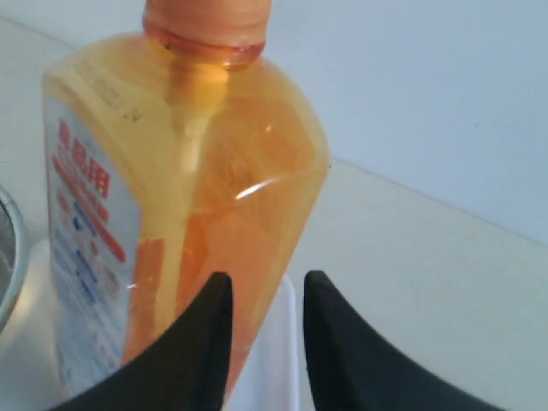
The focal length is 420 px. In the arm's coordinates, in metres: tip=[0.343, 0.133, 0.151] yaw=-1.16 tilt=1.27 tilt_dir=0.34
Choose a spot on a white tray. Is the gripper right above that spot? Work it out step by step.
White tray: at (267, 387)
Where the gripper would land: below the image
Error right in the image ≈ 0.037 m
Error up in the image ≈ 0.063 m
Image right, in the arm's axes = (cos(yaw), sin(yaw)) = (cos(-1.16), sin(-1.16)) = (0.399, -0.917)
Image up, in the arm's axes = (-sin(yaw), cos(yaw)) = (0.917, 0.399)
Move = error right × image right + error up × image up = 0.037 × (0.399, -0.917) + 0.063 × (0.917, 0.399) = (0.073, -0.009) m
Goal = tip + move = (0.343, 0.133) + (0.073, -0.009) = (0.416, 0.124) m
Distance to move = √(0.073² + (-0.009)²) = 0.074 m
Lined up (within 0.02 m)? 0.074 ≥ 0.02, so no
